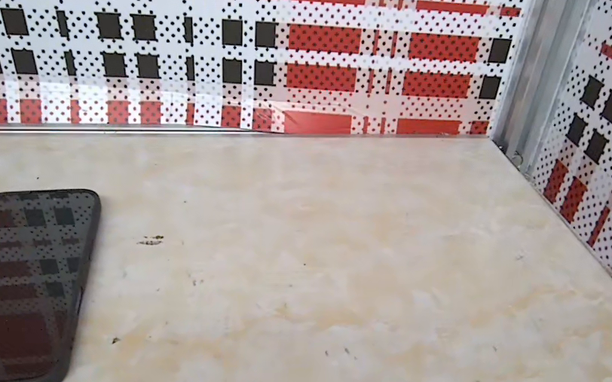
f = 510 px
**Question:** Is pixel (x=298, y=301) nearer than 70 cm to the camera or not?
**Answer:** yes

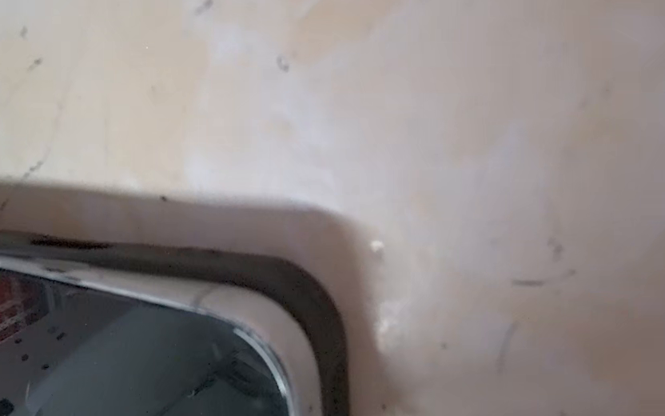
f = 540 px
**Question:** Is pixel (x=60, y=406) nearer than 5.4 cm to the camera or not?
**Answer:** no

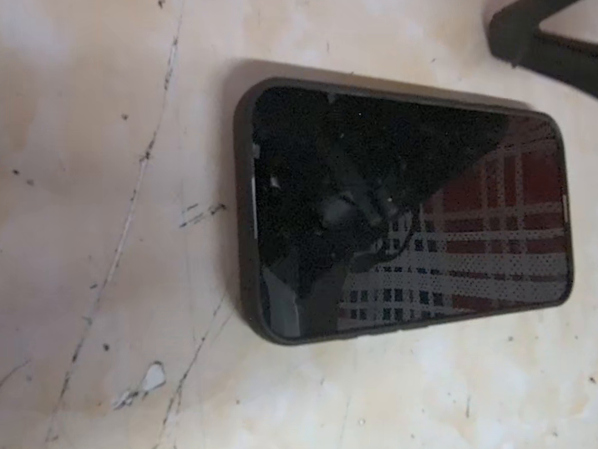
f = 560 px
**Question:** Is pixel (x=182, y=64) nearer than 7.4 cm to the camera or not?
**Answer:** no

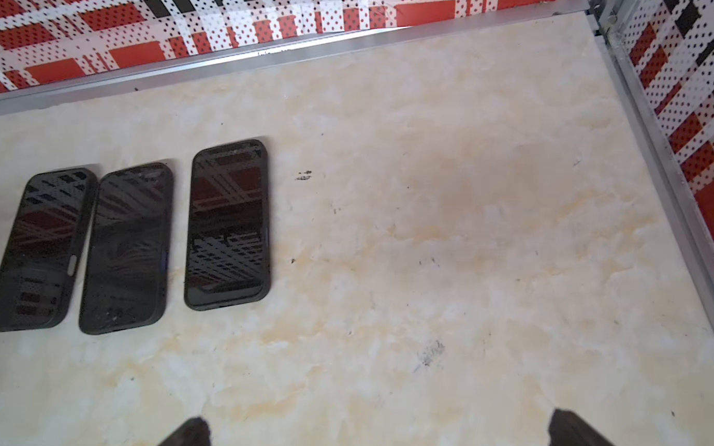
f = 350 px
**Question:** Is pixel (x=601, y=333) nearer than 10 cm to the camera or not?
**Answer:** no

